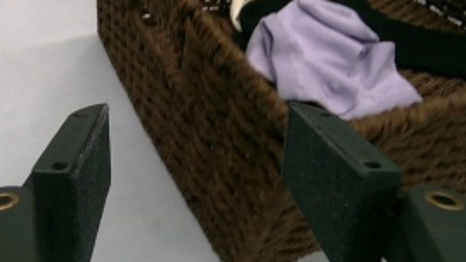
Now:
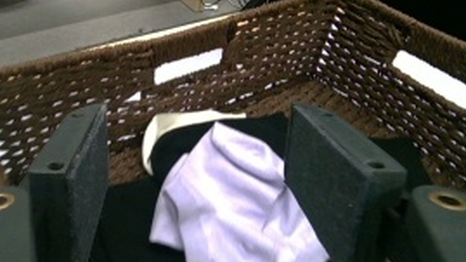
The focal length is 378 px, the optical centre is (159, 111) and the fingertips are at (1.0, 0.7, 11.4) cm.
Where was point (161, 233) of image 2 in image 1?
[255, 63]
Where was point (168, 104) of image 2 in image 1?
out of view
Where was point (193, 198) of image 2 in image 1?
[286, 35]
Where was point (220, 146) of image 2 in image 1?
[308, 7]
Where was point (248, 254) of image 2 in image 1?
[332, 94]
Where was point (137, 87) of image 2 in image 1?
out of view
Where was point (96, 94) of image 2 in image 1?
out of view
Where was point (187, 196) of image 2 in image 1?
[281, 31]
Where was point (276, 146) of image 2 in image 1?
[362, 14]
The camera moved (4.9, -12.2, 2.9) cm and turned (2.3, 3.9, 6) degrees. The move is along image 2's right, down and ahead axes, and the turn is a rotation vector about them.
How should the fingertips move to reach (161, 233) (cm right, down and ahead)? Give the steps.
Same point in image 1: (255, 63)
Lens distortion: small
Corrected for the turn = (255, 63) rotated by (-2.3, -3.9, -6) degrees = (223, 71)
Parallax in y = 71 − 233 = -162 px
Pixels from centre = 71 − 111 = -40 px
Depth = (focal length × move down − pixels from centre × move ahead) ÷ parallax = (378 × (-12.2) − (-40) × 2.9) ÷ (-162) = (-4611.6 − (-116)) ÷ (-162) = -4495.6 ÷ (-162) = 27.8 cm
Right of the camera = (x − centre x) × depth ÷ focal length = (161 − 159) × 27.8 ÷ 378 = 0.1 cm
Down from the camera = (y − centre y) × depth ÷ focal length = (233 − 111) × 27.8 ÷ 378 = 9.0 cm
From the fingertips = (right, down, depth) − fingertips = (0.1, 9.0, 27.8) − (1.0, 0.7, 11.4) = (-0.9, 8.3, 16.4) cm
If I closed now, would that point be between the fingertips? no
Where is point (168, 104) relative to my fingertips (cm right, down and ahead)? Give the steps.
Same point in image 1: out of view, so can't triangulate
Depth by eye ≈ 36.2 cm
Right of the camera = (x − centre x) × depth ÷ focal length = (168 − 159) × 36.2 ÷ 378 = 0.9 cm
Down from the camera = (y − centre y) × depth ÷ focal length = (104 − 111) × 36.2 ÷ 378 = -0.7 cm
From the fingertips = (right, down, depth) − fingertips = (0.9, -0.7, 36.2) − (1.0, 0.7, 11.4) = (-0.1, -1.4, 24.8) cm
If I closed now, would that point be between the fingertips? no
